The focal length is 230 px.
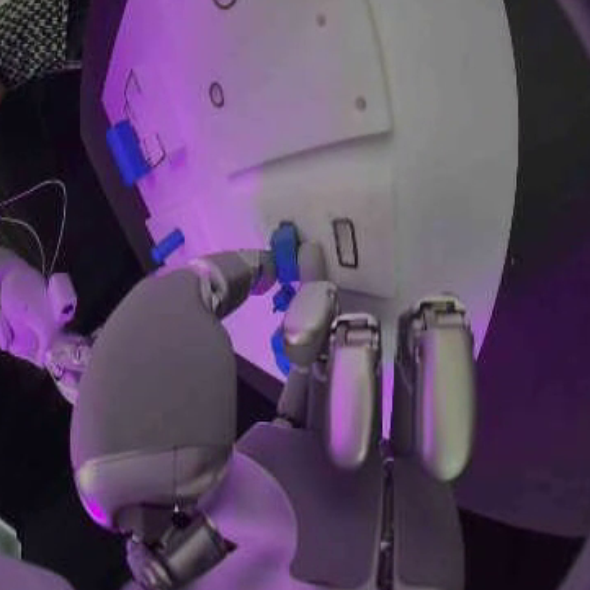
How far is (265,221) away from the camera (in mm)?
141

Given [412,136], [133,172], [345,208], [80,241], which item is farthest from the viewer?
[80,241]

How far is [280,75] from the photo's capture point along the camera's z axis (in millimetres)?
83

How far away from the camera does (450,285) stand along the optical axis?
3.77 inches

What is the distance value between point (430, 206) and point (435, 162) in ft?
0.052

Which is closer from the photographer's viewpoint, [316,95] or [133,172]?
[316,95]

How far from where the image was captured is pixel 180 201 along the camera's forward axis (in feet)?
0.628

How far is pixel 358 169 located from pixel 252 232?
0.086m

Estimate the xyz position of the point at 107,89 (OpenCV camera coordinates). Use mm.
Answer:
(-228, -214, 165)

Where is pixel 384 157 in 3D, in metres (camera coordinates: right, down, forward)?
(0.040, -0.047, 0.086)

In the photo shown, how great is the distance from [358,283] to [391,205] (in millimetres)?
42

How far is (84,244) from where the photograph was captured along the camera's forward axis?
1.185 feet

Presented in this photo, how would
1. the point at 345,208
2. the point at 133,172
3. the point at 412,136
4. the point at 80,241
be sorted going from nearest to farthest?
the point at 412,136, the point at 345,208, the point at 133,172, the point at 80,241

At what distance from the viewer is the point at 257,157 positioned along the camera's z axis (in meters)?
0.115

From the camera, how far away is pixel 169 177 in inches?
7.22

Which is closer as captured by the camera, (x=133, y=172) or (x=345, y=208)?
(x=345, y=208)

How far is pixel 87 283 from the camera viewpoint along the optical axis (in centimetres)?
38.2

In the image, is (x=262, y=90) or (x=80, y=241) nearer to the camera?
(x=262, y=90)

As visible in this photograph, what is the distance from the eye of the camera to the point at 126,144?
0.550 feet

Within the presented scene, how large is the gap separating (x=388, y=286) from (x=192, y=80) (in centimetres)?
15.5

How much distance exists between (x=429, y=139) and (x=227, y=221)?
14.1cm

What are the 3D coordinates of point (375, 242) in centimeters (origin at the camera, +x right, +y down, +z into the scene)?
(4.0, -2.1, 10.5)

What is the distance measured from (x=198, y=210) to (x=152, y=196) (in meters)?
0.106
